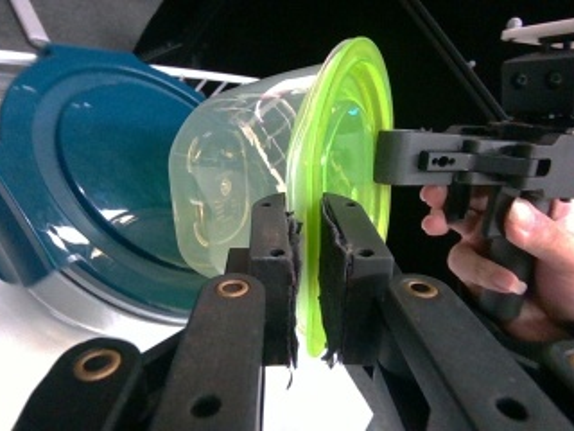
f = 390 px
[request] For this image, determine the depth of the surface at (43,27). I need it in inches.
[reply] Estimated at 53.8 inches.
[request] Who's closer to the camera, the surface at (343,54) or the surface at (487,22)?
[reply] The surface at (343,54), it seems.
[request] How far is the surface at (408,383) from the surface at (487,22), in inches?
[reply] approx 47.0 inches
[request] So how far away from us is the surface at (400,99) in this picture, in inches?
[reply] The camera is 44.7 inches from the surface at (400,99).
